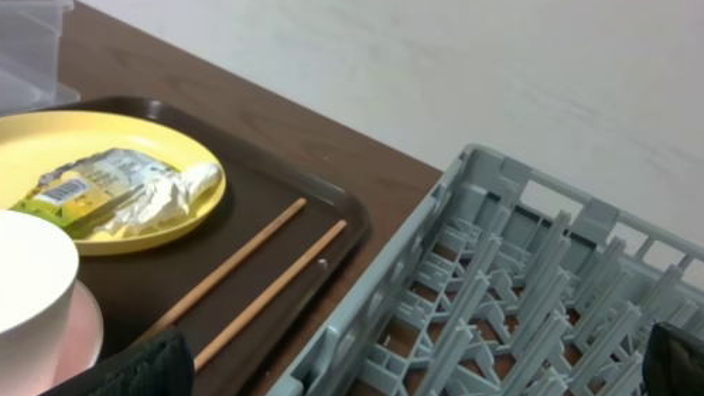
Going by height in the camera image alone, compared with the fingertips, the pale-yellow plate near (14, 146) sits higher.
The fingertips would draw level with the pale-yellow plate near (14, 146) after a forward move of 0.27 meters.
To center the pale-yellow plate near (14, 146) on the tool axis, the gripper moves 0.31 meters left and 0.04 meters down.
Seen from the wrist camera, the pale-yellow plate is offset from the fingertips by 0.31 meters left.
